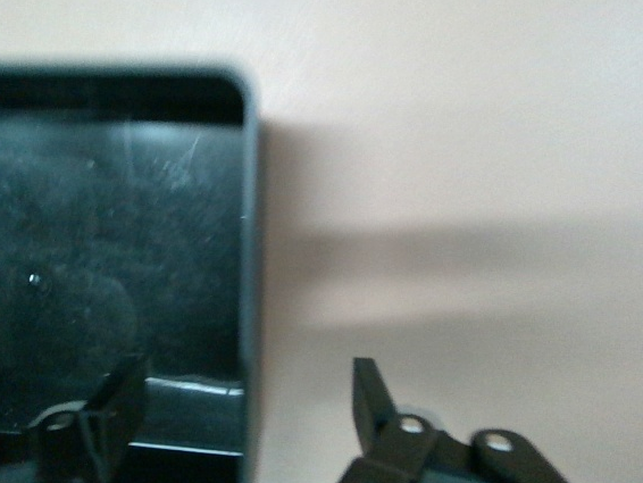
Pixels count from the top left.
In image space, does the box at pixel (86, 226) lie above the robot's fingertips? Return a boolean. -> True.
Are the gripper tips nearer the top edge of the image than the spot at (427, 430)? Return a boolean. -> True.
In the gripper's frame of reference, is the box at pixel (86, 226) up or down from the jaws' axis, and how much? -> In the gripper's frame, the box at pixel (86, 226) sits relative to its pointing line, up or down, at 3.9 centimetres up.
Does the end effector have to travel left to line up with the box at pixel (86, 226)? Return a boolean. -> True
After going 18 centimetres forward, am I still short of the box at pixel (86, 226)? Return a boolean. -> False
